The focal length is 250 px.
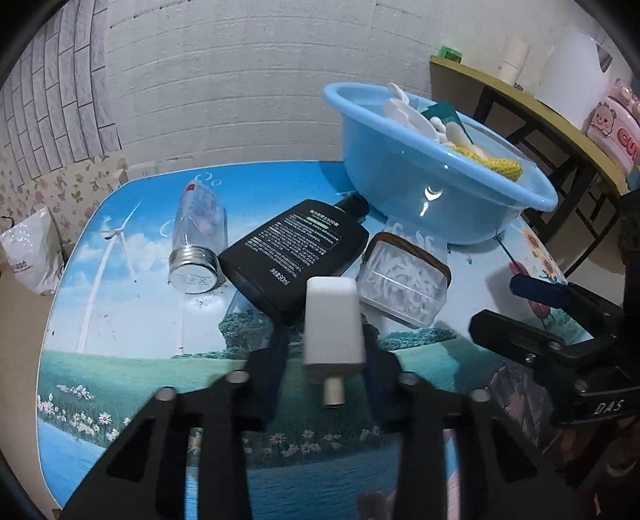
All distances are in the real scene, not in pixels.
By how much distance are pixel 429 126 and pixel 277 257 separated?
13.2cm

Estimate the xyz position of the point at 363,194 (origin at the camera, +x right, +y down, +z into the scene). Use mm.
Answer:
(38, -65, 212)

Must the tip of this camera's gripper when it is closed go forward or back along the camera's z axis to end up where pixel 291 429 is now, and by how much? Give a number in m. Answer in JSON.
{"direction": "back", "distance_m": 0.026}

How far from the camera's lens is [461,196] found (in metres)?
0.14

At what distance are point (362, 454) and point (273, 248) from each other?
0.13 meters

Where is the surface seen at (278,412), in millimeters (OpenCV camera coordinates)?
(-22, 74, 109)

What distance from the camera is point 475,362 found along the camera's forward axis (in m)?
0.14

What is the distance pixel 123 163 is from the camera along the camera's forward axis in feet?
1.71

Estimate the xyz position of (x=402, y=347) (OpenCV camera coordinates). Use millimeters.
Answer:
(50, 50, 141)

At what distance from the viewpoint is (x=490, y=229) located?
17.4 cm

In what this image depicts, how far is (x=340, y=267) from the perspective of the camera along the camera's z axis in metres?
0.15

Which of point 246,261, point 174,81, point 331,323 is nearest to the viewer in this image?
point 331,323

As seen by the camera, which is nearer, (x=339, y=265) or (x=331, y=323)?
(x=331, y=323)

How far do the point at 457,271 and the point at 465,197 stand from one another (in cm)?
7.3

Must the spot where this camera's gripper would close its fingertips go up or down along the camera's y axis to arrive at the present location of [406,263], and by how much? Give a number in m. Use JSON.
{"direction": "up", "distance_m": 0.037}

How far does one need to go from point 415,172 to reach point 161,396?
7.09 inches

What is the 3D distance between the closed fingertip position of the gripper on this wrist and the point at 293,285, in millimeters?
29

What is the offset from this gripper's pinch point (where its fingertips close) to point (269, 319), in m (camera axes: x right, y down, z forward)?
(-0.031, -0.004, 0.011)

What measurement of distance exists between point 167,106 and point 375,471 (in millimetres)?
770

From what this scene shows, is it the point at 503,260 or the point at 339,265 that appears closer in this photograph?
the point at 339,265

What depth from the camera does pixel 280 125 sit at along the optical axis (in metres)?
0.59

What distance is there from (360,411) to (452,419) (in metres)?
0.06

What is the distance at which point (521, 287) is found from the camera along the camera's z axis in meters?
0.16

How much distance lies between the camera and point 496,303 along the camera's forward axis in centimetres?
17.3

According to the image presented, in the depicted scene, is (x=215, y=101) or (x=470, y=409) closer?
(x=470, y=409)

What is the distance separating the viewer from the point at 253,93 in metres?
0.49

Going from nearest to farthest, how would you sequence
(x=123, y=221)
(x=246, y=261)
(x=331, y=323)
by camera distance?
(x=331, y=323) → (x=246, y=261) → (x=123, y=221)
